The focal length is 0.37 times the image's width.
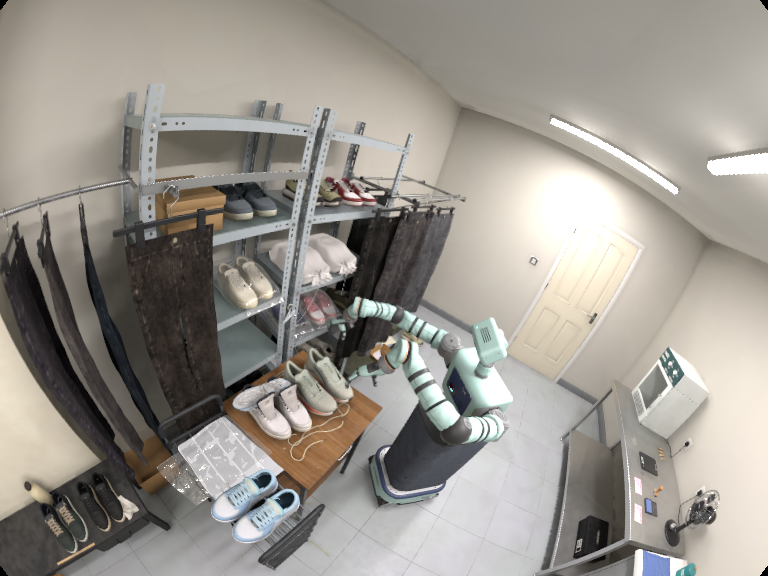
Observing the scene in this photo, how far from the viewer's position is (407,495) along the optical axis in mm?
1417

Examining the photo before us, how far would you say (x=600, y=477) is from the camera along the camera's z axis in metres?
1.70

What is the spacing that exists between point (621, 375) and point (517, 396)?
154.9 cm

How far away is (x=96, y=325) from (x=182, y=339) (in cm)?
59.2

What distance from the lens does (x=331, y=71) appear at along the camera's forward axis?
122.8 centimetres

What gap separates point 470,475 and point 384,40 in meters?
3.17

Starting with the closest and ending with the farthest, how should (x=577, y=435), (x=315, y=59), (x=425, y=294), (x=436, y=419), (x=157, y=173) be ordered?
1. (x=436, y=419)
2. (x=157, y=173)
3. (x=315, y=59)
4. (x=577, y=435)
5. (x=425, y=294)

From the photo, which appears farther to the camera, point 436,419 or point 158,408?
point 158,408

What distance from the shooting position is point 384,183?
2.31 m

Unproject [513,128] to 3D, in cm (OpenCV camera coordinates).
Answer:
(142.6, -175.6, 258.2)

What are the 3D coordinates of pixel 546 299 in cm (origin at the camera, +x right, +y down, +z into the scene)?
(190.7, 13.5, 298.0)

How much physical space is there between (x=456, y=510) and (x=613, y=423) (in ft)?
7.50

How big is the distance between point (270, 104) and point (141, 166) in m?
0.84

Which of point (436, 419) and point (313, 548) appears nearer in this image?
point (436, 419)

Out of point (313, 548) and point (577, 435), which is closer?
point (313, 548)

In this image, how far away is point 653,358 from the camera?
214.6cm

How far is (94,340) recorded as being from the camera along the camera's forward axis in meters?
0.79

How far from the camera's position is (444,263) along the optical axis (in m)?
3.54

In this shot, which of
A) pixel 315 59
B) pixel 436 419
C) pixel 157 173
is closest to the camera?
pixel 436 419

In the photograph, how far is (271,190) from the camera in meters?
1.31

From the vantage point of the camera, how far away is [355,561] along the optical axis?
113.3cm

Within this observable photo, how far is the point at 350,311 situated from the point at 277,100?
1.06 metres

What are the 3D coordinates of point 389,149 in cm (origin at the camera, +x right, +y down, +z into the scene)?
(2.7, -67.2, 127.5)
